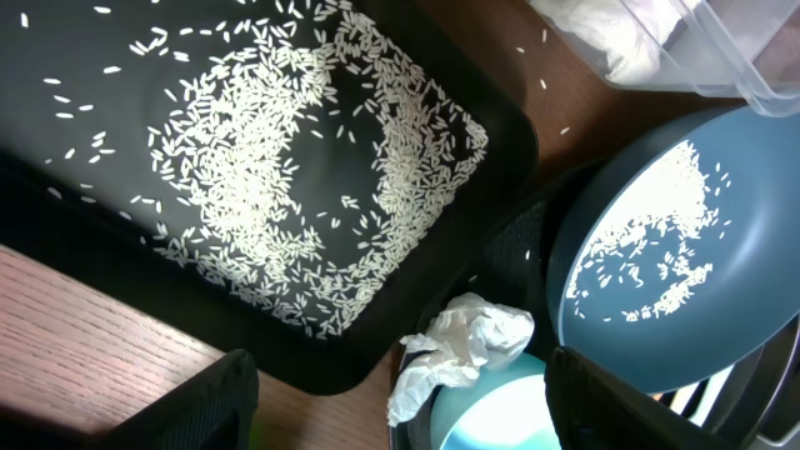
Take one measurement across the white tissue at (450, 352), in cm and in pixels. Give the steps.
Actual size ≈ 4.3 cm
Edge pixels: (434, 323), (468, 385)
Apparent size = √((468 − 434)² + (385 − 323)²) = 71 px
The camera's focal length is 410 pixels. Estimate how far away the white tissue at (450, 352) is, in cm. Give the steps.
Distance = focal length × actual size / apparent size = 410 × 4.3 / 71 = 24.8 cm
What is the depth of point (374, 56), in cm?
21.2
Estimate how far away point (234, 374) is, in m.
0.088
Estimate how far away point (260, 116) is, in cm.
20.7
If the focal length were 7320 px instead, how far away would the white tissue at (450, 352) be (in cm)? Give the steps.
Distance = focal length × actual size / apparent size = 7320 × 4.3 / 71 = 443.3 cm
